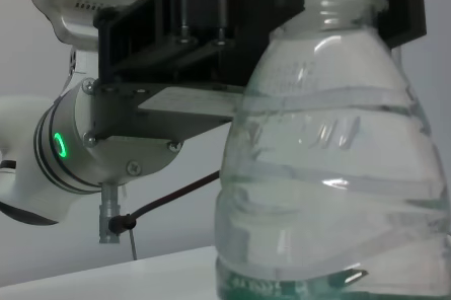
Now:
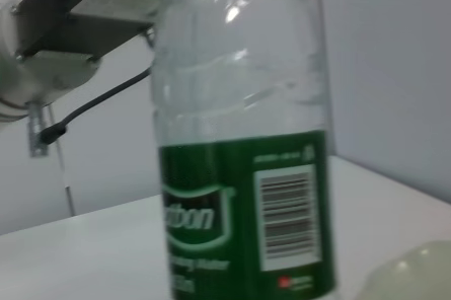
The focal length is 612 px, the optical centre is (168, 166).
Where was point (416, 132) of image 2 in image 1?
out of view
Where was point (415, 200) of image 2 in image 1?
out of view
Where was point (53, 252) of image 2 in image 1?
out of view
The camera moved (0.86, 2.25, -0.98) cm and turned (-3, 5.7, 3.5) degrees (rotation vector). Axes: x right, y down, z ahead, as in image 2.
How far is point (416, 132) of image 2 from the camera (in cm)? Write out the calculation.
Match in image 1: out of view, so can't triangulate
Depth ≈ 68.7 cm
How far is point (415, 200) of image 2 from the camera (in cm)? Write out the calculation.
Match in image 1: out of view, so can't triangulate
Depth ≈ 66.9 cm
